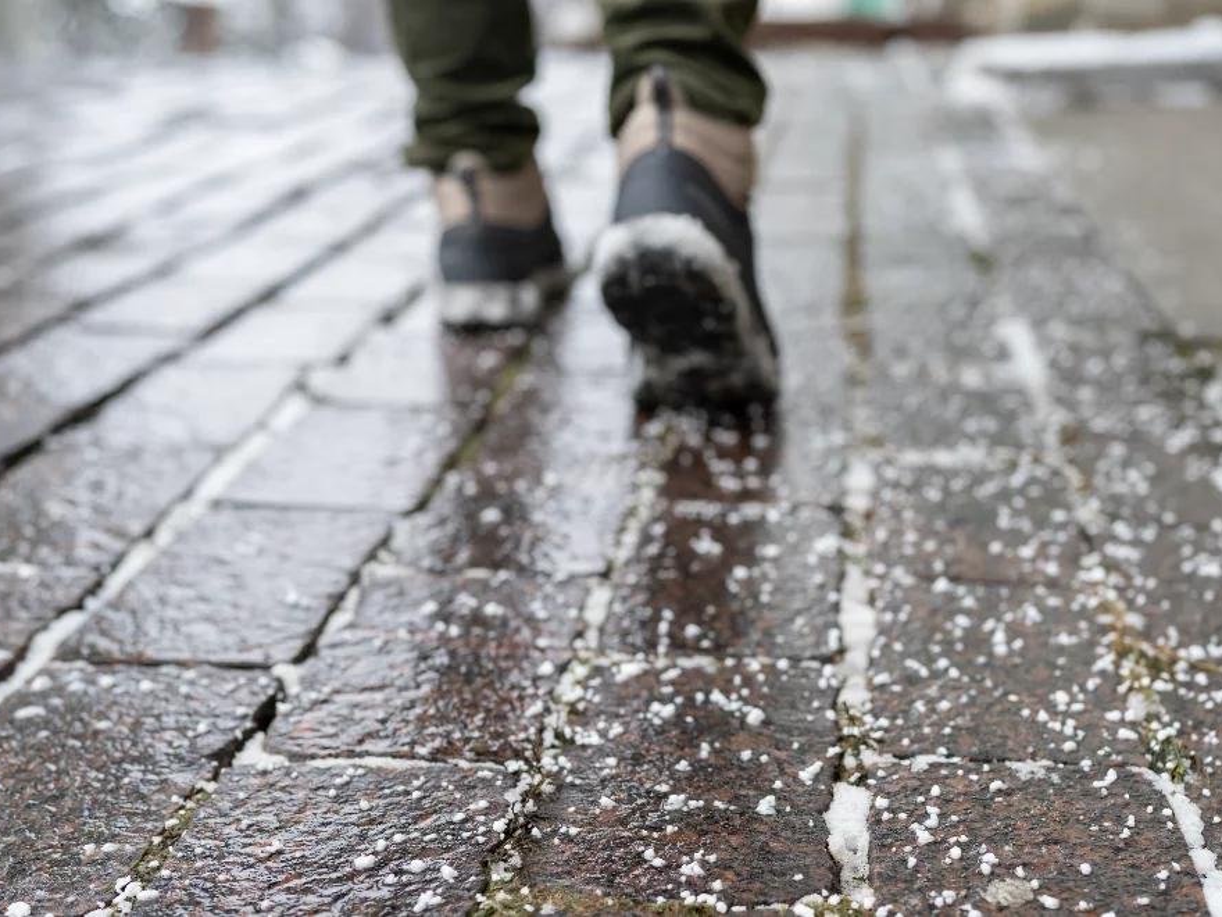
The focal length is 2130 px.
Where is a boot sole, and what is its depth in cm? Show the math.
Pixel: (685, 314)
Opposite edges: (622, 222), (745, 402)
Size in the image = √((745 - 622)² + (402 - 222)²) = 218 px
Real size ≈ 16.7 cm
Distance = focal length × real size / size in the image = 2130 × 16.7 / 218 = 163.2 cm
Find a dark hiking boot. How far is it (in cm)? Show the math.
Pixel: (688, 256)
Opposite edges: (661, 68), (708, 402)
Size in the image = √((708 - 661)² + (402 - 68)²) = 337 px
Real size ≈ 26.0 cm
Distance = focal length × real size / size in the image = 2130 × 26.0 / 337 = 164.3 cm
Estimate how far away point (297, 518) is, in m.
1.521
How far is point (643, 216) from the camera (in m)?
1.583
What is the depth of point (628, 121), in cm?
170.1
